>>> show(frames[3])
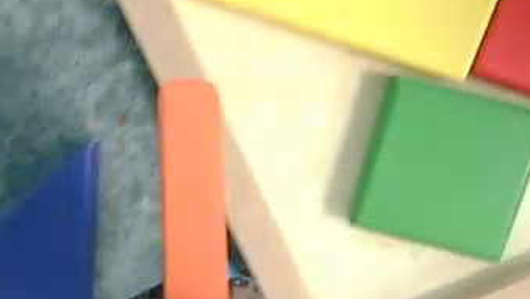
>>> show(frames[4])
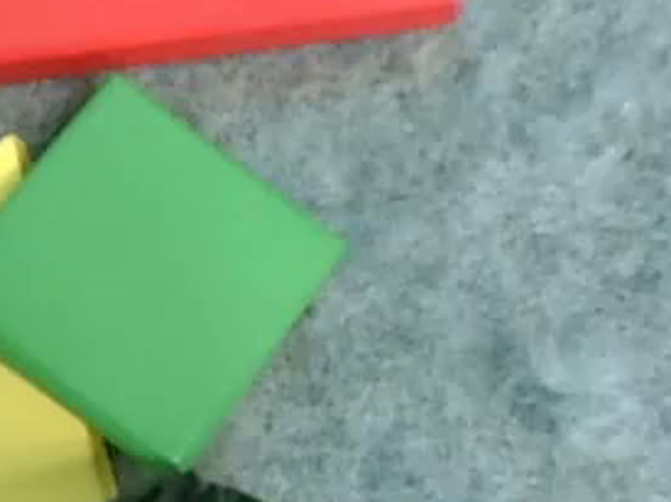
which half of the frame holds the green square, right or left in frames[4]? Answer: left
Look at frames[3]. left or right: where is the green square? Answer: right
